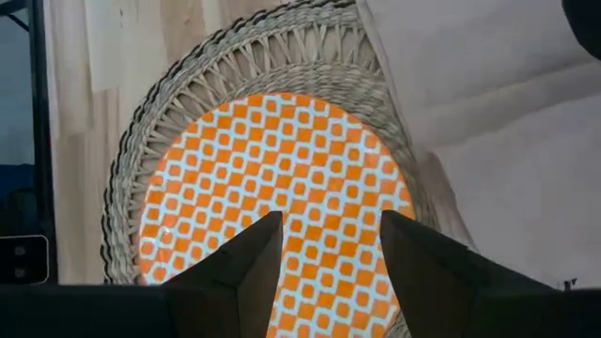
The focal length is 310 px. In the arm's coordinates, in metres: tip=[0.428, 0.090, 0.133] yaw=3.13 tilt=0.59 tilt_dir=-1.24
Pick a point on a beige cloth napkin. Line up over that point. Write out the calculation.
Beige cloth napkin: pixel (493, 75)
Where the gripper would land: (352, 225)
Gap right in the image ≈ 0.113 m
Gap up in the image ≈ 0.117 m
Image right, in the arm's axes = (cos(yaw), sin(yaw)) = (cos(3.13), sin(3.13)) = (-1.000, 0.012)
Image up, in the arm's axes = (-sin(yaw), cos(yaw)) = (-0.012, -1.000)
Move = gap right · image right + gap up · image up = 0.113 · (-1.000, 0.012) + 0.117 · (-0.012, -1.000) = (-0.114, -0.116) m
New position = tip + move = (0.428, 0.090) + (-0.114, -0.116) = (0.314, -0.026) m
Length of the move = √((-0.114)² + (-0.116)²) = 0.163 m
Lined up before the move (within 0.02 m)? 0.163 ≥ 0.02, so no
